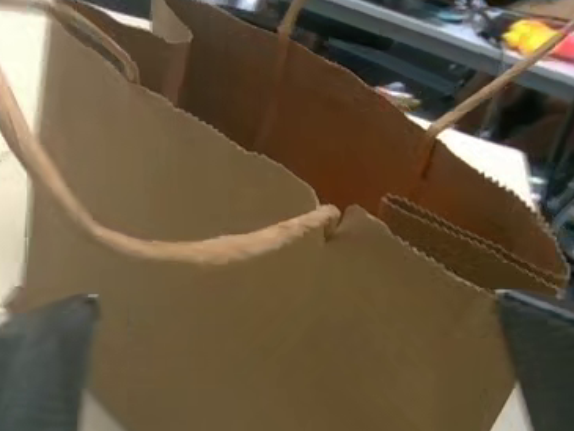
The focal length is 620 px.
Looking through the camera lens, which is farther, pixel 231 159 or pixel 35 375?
pixel 231 159

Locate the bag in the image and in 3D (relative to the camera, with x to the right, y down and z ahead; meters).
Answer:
(293, 356), at (0.002, 0.045, 0.195)

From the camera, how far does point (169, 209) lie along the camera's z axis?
0.655 feet

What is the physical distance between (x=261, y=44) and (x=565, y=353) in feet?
0.732

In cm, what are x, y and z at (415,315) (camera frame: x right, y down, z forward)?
(3.4, 2.7, 16.7)

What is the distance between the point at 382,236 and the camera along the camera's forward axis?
0.164m

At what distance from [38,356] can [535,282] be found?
150 millimetres

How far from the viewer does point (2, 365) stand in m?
0.067

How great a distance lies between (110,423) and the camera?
27.0cm

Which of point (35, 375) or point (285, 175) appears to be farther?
point (285, 175)

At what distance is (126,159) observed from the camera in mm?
210

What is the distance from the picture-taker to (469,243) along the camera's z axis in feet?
0.643

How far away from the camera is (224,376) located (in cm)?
21.8

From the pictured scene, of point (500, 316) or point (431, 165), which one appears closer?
point (500, 316)

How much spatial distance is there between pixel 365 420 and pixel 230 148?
0.301 ft

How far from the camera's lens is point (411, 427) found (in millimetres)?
179

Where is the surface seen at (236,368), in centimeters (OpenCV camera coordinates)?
(-1.8, 5.4, 21.2)

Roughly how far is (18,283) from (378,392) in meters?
0.228
